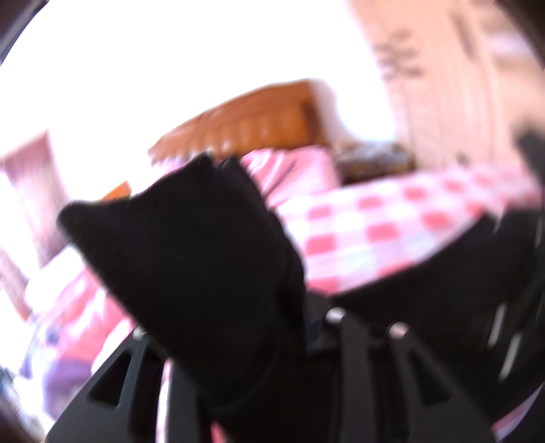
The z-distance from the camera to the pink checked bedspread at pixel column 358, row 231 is 0.361 m.
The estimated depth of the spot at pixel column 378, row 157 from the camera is 1.262 m.
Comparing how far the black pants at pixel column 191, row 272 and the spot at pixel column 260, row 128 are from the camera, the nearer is the black pants at pixel column 191, row 272.
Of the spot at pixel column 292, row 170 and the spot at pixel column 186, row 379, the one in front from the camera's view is the spot at pixel column 186, row 379.
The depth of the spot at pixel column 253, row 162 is 1.394 m.
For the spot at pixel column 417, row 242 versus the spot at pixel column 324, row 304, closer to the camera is the spot at pixel column 324, row 304.
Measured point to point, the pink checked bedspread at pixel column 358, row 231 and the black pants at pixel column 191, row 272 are 0.351 m apart.
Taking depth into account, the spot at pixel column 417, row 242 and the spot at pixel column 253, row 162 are 1.258 m apart.
